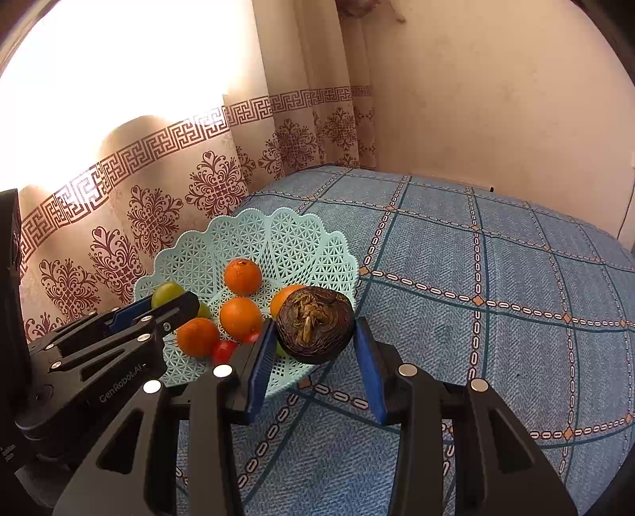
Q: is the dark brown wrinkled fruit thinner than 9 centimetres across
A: Yes
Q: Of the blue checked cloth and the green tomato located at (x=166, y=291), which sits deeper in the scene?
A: blue checked cloth
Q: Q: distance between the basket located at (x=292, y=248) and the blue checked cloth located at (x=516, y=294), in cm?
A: 26
